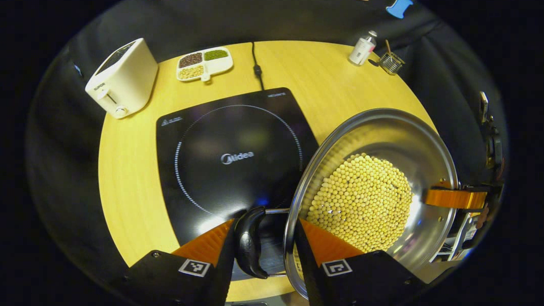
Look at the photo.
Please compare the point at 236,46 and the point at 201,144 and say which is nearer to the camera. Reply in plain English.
Of the point at 236,46 and the point at 201,144, the one in front from the camera's view is the point at 201,144.
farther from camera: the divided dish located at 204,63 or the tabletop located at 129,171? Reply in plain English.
Looking at the divided dish located at 204,63 and the tabletop located at 129,171, the one further back is the divided dish.
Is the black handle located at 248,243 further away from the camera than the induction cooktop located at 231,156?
No.
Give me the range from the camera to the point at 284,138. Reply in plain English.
The point at 284,138 is at a depth of 258 mm.
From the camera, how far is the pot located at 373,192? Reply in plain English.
Along the camera's viewing axis, the pot located at 373,192 is 186 mm out.
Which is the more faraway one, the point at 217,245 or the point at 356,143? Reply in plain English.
Of the point at 217,245 and the point at 356,143, the one farther from the camera is the point at 356,143.
